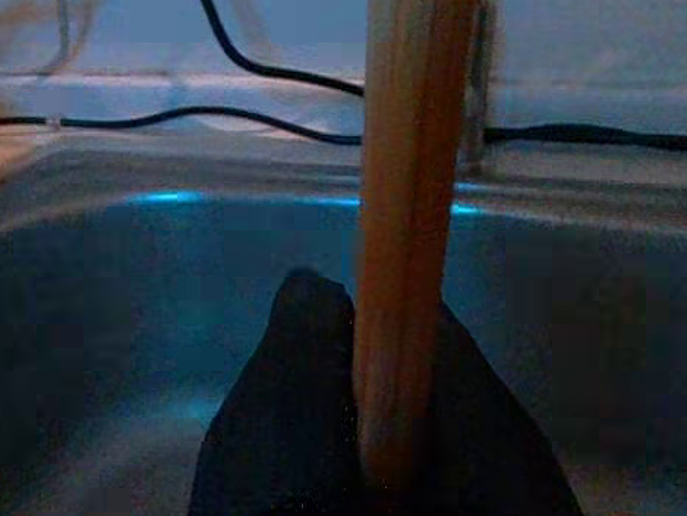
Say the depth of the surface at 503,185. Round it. 31 cm
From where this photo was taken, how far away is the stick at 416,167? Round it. 6 cm
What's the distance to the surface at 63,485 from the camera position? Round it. 33 cm
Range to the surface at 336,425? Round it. 6 cm
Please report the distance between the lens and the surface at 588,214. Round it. 29 cm
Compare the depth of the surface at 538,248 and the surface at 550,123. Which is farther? the surface at 550,123
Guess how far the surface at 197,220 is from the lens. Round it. 33 cm
